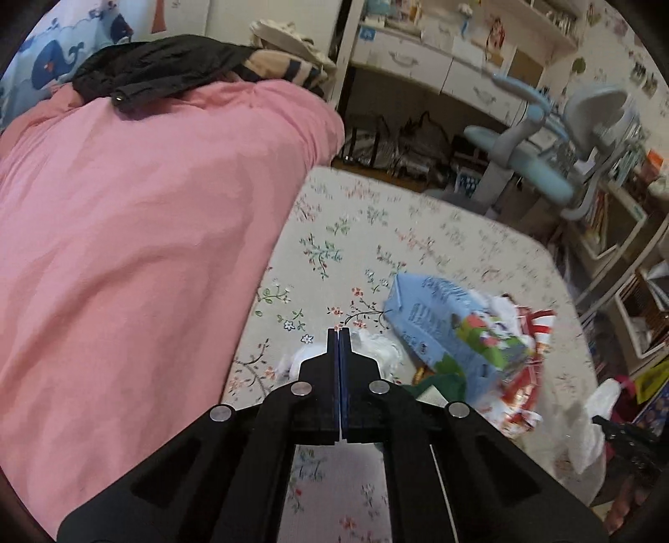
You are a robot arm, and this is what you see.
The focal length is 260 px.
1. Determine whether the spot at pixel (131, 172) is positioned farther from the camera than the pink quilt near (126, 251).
Yes.
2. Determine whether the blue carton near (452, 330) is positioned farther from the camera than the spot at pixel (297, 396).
Yes.
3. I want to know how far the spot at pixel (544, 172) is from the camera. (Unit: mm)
487 mm.
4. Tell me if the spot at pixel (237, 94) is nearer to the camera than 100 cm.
Yes.
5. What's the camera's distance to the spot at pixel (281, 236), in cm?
26.1 cm.
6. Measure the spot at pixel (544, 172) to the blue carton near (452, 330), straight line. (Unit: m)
0.672 m.
